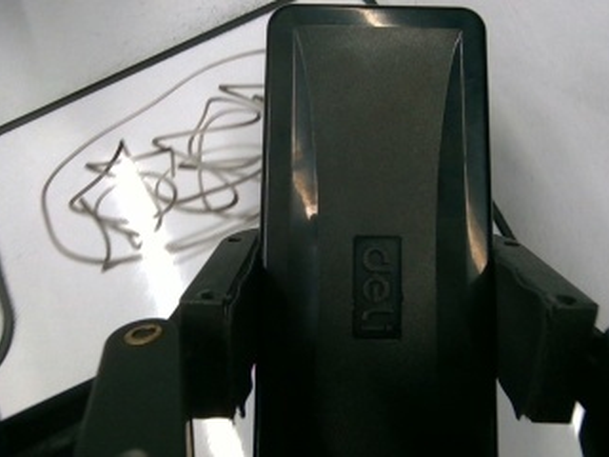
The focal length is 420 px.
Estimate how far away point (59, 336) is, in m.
0.135
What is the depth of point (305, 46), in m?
0.078
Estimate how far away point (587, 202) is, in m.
0.138
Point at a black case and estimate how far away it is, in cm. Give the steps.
Pixel: (377, 351)
Edge pixels: (263, 231), (490, 231)
Apparent size = 490 - 263 = 227 px
Physical size ≈ 4.2 cm
Depth = focal length × physical size / apparent size = 420 × 4.2 / 227 = 7.8 cm
